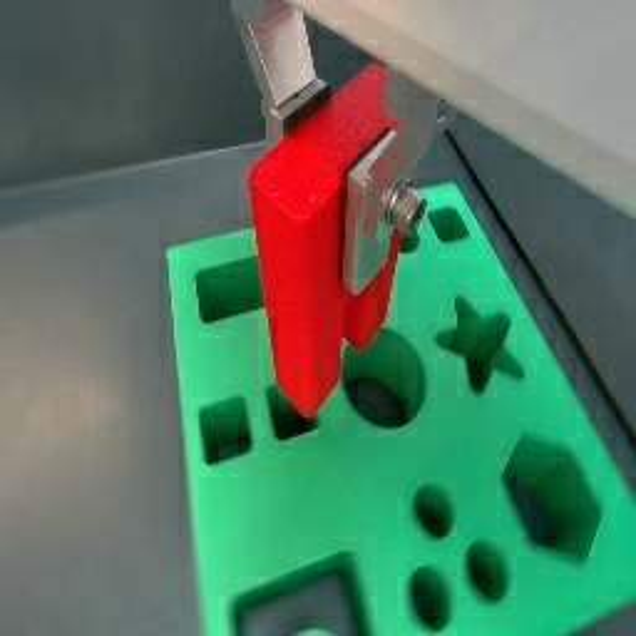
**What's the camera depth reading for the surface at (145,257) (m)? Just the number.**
0.33

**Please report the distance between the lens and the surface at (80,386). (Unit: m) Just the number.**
0.27

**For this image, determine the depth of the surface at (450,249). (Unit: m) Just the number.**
0.28

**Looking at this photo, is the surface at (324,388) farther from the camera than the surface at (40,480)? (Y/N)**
N.

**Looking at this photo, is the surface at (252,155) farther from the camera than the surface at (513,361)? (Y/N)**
Y.

